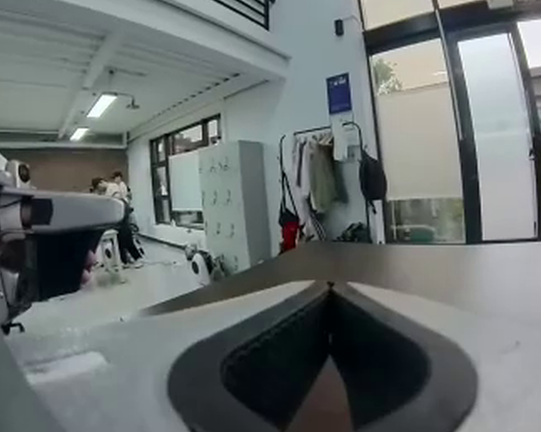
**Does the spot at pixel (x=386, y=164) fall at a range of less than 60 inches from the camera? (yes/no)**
No.

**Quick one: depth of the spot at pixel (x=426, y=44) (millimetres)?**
About 1930 millimetres.

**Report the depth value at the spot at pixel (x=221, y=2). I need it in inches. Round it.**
About 89 inches.

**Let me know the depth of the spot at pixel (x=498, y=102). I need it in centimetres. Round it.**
About 162 centimetres.

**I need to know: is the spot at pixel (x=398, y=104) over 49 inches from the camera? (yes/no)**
Yes.

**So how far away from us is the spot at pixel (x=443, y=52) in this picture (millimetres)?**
About 1797 millimetres.

